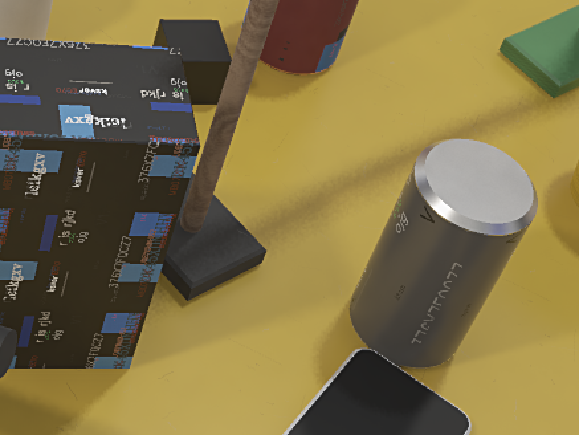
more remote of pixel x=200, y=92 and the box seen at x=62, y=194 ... pixel x=200, y=92
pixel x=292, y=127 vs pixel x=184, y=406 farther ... pixel x=292, y=127
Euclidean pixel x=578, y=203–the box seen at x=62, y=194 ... 0.407m
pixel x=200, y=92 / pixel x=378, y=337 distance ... 0.202m
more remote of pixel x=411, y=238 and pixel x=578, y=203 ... pixel x=578, y=203
